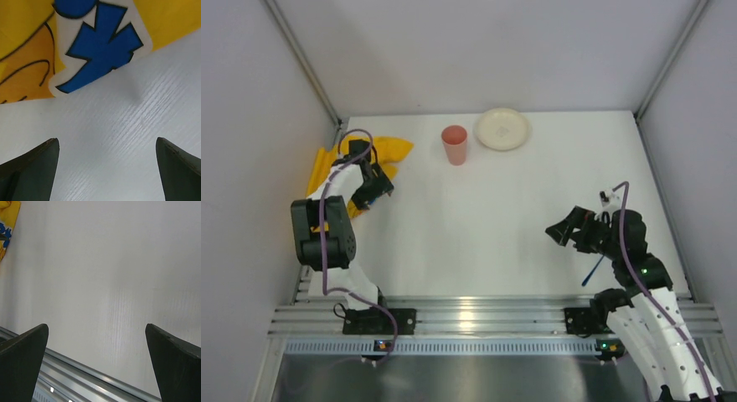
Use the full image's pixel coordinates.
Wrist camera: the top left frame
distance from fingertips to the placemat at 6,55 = 10.0 centimetres
